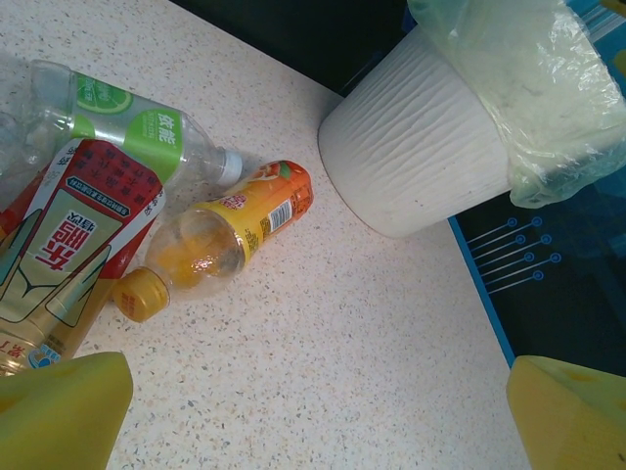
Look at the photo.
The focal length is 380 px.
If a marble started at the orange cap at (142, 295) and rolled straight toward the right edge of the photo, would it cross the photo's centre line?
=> Yes
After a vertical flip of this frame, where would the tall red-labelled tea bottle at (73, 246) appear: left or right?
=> Left
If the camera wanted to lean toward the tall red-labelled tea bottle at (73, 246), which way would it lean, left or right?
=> Left
